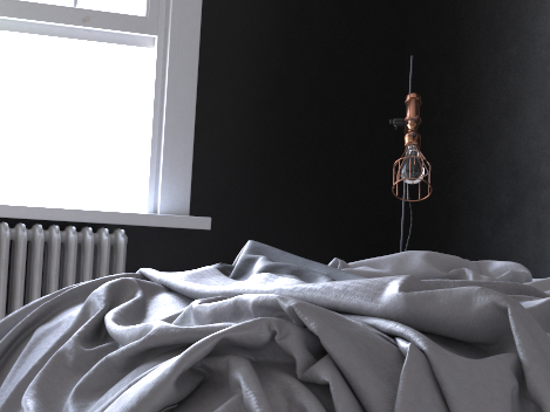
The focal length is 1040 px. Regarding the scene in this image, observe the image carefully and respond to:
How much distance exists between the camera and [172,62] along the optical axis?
5738mm

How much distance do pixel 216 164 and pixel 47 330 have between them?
10.8ft

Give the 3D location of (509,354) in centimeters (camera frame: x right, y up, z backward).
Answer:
(38, -24, -174)

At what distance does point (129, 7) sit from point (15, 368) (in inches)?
133

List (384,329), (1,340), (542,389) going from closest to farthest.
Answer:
1. (542,389)
2. (384,329)
3. (1,340)

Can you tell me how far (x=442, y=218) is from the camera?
236 inches

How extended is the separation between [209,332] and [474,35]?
4.27 meters

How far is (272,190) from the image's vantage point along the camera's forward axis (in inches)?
241

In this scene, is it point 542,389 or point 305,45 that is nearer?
point 542,389

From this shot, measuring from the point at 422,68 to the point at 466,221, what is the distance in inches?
41.7

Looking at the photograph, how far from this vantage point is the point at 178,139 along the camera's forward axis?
5.75 metres

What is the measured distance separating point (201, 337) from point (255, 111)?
167 inches

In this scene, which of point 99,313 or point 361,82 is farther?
point 361,82

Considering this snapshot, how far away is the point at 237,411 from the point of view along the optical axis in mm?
1655

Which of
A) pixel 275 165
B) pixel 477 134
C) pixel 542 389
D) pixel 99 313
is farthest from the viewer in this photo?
pixel 275 165

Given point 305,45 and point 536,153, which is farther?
point 305,45

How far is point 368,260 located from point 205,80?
9.30 feet

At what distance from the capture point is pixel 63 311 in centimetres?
286

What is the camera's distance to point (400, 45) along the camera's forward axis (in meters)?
6.48

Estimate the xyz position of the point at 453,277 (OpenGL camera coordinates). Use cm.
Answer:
(55, -22, -328)

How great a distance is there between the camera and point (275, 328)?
177 centimetres

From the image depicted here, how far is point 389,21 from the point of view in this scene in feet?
21.1

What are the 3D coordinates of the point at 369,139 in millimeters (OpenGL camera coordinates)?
(574, 403, -6392)
